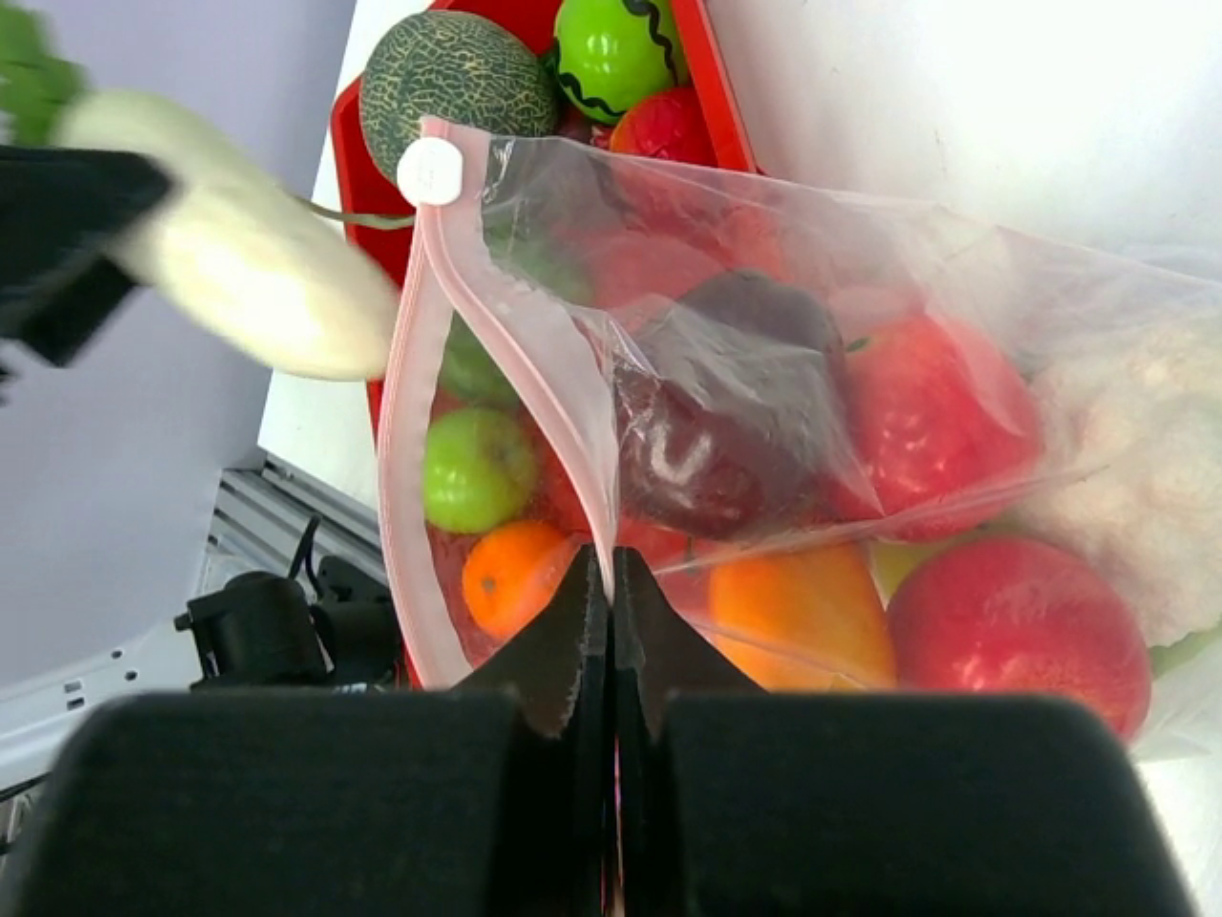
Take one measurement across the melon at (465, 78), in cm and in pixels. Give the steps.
True span ≈ 10.8 cm
Edge pixels: (359, 110), (537, 57)
Span in the image = √((537 − 359)² + (110 − 57)²) = 186 px
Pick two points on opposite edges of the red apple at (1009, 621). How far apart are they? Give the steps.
True span ≈ 8.1 cm
Edge pixels: (895, 595), (1146, 654)
Span in the image = √((1146 − 895)² + (654 − 595)²) = 258 px
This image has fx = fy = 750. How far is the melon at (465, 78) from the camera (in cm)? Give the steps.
Distance = focal length × true span / span in the image = 750 × 10.8 / 186 = 43.5 cm
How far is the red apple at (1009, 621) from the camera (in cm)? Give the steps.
Distance = focal length × true span / span in the image = 750 × 8.1 / 258 = 23.5 cm
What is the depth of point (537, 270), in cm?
18.4
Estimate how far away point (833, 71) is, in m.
0.40
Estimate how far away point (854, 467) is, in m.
0.27
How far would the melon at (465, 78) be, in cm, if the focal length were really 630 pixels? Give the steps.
Distance = focal length × true span / span in the image = 630 × 10.8 / 186 = 36.6 cm
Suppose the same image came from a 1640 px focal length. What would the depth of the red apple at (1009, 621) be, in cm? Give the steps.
Distance = focal length × true span / span in the image = 1640 × 8.1 / 258 = 51.5 cm
